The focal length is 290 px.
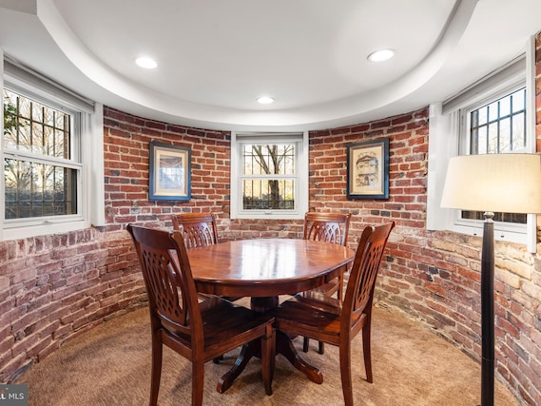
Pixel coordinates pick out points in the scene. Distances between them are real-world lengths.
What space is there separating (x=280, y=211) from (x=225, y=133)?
48.0 inches

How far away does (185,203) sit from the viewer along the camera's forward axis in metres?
3.45

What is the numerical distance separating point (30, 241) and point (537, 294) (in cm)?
308

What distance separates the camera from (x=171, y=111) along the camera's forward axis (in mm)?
2977

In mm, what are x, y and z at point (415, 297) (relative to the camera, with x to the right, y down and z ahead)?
(1362, 883, 2770)

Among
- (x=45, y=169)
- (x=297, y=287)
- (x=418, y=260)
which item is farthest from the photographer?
(x=418, y=260)

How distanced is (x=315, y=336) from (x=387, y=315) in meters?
1.68

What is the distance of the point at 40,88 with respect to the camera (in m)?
2.09

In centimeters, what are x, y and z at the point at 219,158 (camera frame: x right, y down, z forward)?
(-65, -56, 369)

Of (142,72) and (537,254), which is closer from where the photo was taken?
(537,254)

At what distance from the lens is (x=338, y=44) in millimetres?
1949

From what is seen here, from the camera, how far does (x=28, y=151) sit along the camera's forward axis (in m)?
2.12

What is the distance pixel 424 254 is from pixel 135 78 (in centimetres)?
300

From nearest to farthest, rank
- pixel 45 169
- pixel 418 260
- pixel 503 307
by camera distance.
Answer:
pixel 503 307 → pixel 45 169 → pixel 418 260

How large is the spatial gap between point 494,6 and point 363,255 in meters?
1.31

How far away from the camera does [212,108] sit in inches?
128

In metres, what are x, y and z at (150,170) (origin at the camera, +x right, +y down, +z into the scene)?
(-1.29, -0.35, 3.13)

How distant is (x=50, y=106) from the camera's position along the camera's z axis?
2319 mm

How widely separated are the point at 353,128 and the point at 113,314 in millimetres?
3162

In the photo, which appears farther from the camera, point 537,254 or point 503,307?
point 503,307

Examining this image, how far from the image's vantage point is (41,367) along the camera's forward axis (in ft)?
6.45

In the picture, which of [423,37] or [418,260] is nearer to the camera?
[423,37]

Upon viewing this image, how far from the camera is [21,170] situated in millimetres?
2072
